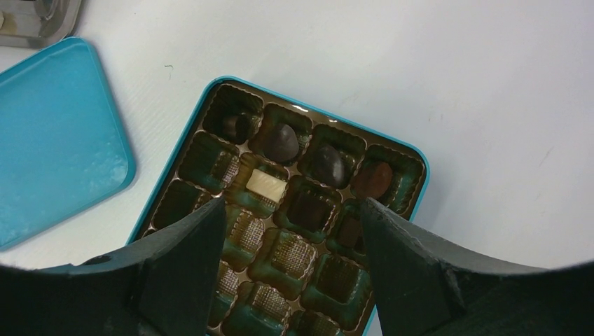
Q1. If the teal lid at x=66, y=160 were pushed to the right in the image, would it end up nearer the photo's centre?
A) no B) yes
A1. B

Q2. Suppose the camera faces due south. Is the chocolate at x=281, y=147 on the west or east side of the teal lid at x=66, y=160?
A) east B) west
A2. B

